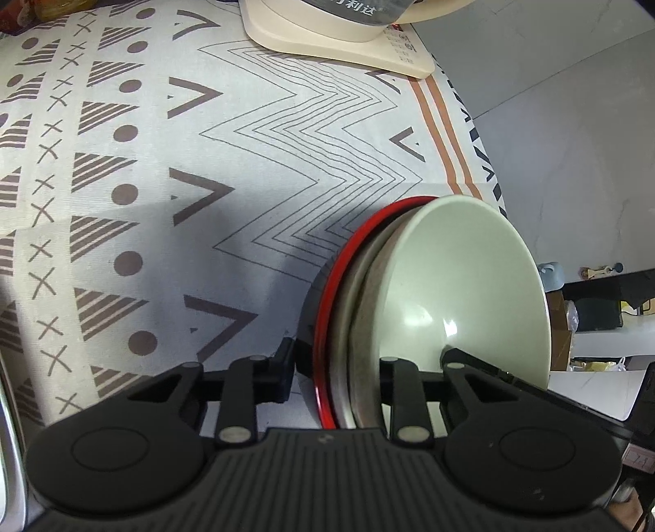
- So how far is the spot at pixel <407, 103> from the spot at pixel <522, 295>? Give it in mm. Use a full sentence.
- The direct distance between the spot at pixel <407, 103> and the spot at pixel <522, 295> works out to 226 mm.
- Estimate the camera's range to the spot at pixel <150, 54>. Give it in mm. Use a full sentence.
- The z-distance from the camera to the spot at pixel <150, 54> is 162 mm.
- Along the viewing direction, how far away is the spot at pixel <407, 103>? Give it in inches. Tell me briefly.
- The spot at pixel <407, 103> sits 10.9 in from the camera.
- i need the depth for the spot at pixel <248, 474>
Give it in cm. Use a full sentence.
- In this image, the depth of the spot at pixel <248, 474> is roughly 4.7 cm.
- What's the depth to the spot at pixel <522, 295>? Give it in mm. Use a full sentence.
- Relative to the camera, the spot at pixel <522, 295> sits at a depth of 163 mm.
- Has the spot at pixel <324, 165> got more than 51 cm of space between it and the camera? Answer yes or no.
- no
